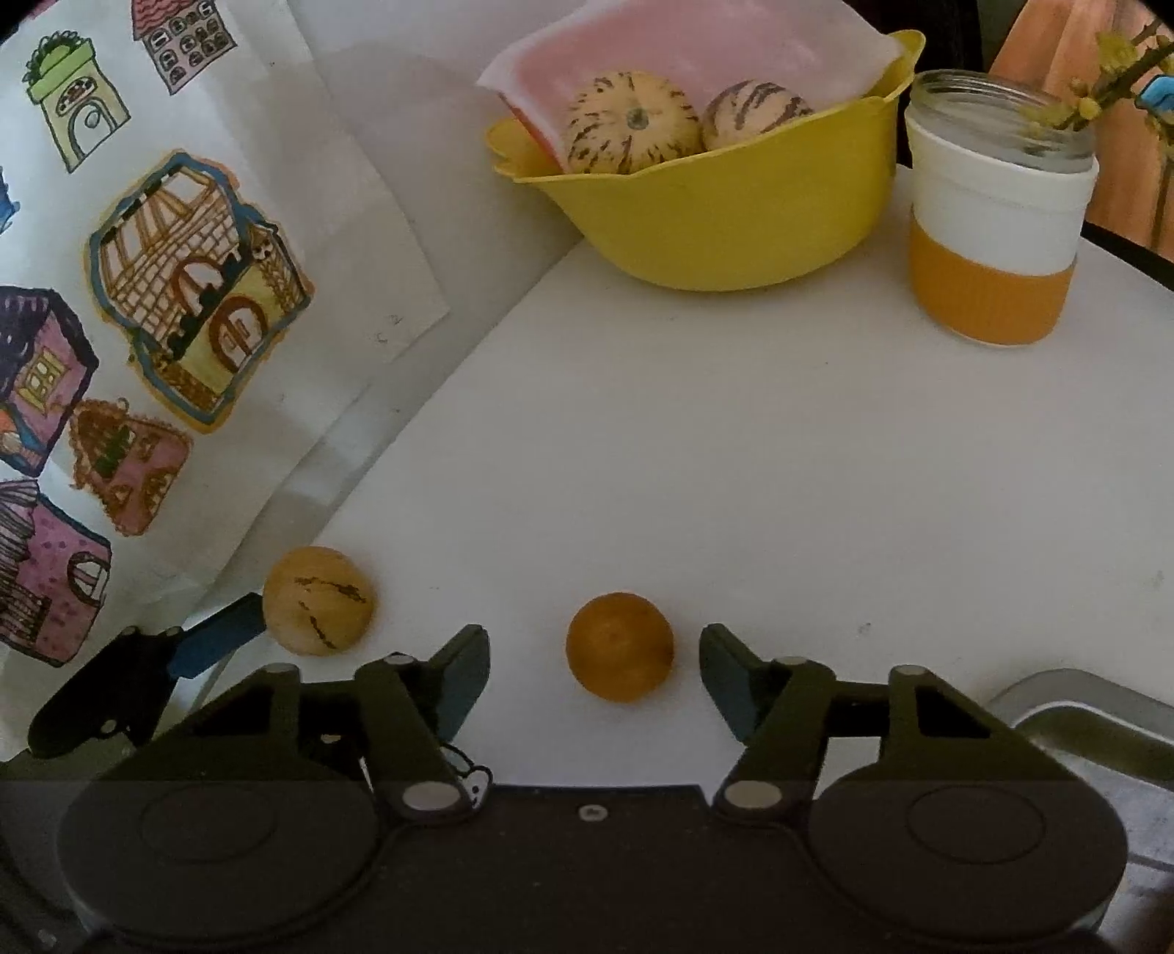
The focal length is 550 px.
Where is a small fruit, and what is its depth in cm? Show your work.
Pixel: (617, 641)
Edges: (587, 603), (651, 690)
Size in the image = √((651 − 587)² + (690 − 603)²) = 108 px
True size ≈ 3.2 cm
Depth = focal length × true size / size in the image = 550 × 3.2 / 108 = 16.3 cm
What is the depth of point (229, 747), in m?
0.06
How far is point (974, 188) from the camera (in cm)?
13.4
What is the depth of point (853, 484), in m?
0.18
